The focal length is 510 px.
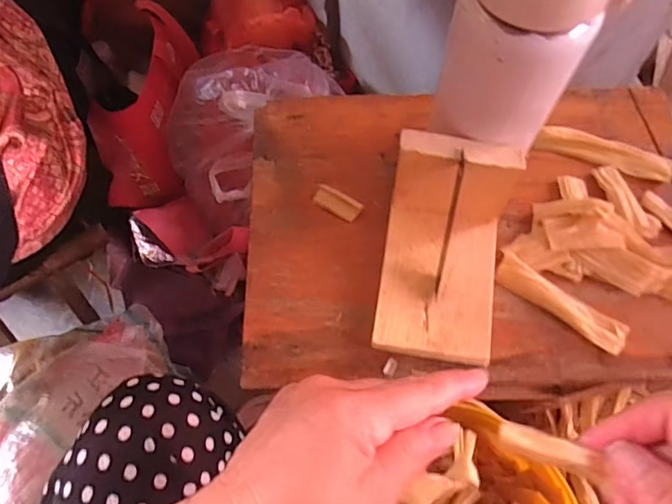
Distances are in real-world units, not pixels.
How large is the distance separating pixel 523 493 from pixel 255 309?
0.359 meters

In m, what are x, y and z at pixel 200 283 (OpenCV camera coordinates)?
(-0.185, 0.043, 0.694)

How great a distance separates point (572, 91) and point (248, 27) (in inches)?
17.26

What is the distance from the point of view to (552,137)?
1.298 ft

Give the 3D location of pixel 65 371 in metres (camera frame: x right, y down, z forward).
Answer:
(-0.290, 0.128, 0.545)

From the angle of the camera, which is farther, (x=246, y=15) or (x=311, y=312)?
(x=246, y=15)

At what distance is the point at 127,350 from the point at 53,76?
310 millimetres

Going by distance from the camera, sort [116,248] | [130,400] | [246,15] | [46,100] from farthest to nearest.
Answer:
[116,248], [246,15], [46,100], [130,400]

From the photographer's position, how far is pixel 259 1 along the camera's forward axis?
67.9 centimetres

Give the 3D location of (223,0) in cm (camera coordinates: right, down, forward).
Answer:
(-15.5, -34.9, 70.4)

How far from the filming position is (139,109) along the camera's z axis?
24.08 inches

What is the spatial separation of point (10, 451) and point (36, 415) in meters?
0.037

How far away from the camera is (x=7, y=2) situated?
51.6cm

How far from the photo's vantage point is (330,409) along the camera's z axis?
0.704ft

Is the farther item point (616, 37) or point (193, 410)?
point (616, 37)

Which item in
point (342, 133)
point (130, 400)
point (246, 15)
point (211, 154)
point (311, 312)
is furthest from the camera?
point (246, 15)

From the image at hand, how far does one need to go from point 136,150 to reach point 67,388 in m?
0.298

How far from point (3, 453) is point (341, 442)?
43.2 cm

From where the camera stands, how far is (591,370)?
33.4 cm

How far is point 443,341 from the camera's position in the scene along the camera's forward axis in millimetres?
330

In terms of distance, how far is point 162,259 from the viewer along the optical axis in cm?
69.0

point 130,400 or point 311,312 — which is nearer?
point 130,400

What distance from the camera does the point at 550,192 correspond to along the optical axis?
15.24 inches
